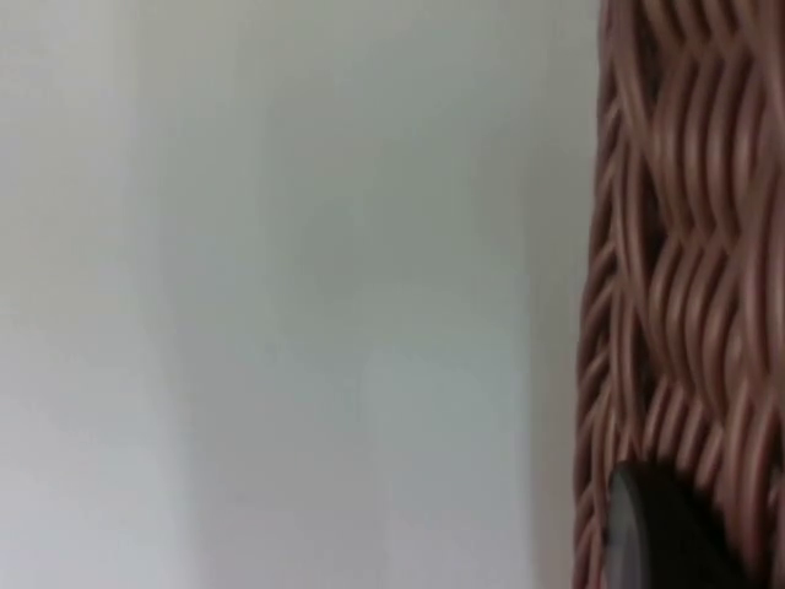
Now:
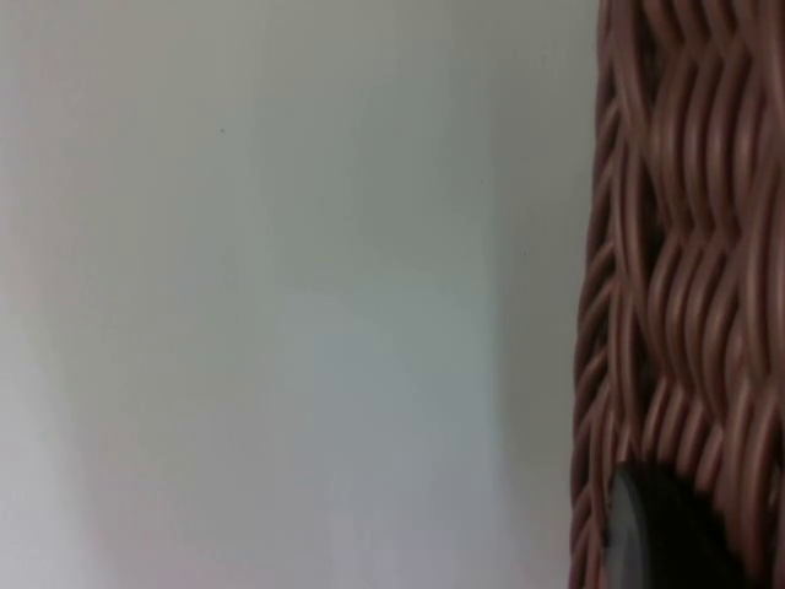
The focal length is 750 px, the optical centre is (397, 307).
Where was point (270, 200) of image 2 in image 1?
[296, 568]
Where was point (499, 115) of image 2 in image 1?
[561, 426]
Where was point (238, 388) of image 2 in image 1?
out of view
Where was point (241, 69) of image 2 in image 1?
[259, 431]
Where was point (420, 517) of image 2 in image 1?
out of view
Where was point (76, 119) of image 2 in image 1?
[71, 523]
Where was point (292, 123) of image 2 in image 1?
[320, 478]
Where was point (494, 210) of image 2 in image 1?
[560, 531]
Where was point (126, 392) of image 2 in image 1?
out of view
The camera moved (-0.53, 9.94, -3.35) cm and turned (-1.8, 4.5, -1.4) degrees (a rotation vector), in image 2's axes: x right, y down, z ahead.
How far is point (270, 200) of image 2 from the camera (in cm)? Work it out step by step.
Match in image 1: (296, 568)
Lens distortion: small
Without the rotation = (296, 568) rotated by (1.8, -4.5, 1.4) degrees = (231, 542)
Shift in y = 542 − 200 = 342 px
Pixels from centre = 542 − 307 = 235 px
Depth = (focal length × move down − pixels from centre × move ahead) ÷ shift = (750 × 9.94 − 235 × (-3.35)) ÷ 342 = (7455 − (-787.25)) ÷ 342 = 8242.25 ÷ 342 = 24.1 cm
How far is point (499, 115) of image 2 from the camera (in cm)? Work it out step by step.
Match in image 1: (561, 426)
Lens distortion: small
Without the rotation = (561, 426) rotated by (1.8, -4.5, 1.4) degrees = (497, 404)
Shift in y = 404 − 115 = 289 px
Pixels from centre = 404 − 307 = 97 px
Depth = (focal length × move down − pixels from centre × move ahead) ÷ shift = (750 × 9.94 − 97 × (-3.35)) ÷ 289 = (7455 − (-324.95)) ÷ 289 = 7779.95 ÷ 289 = 26.9 cm
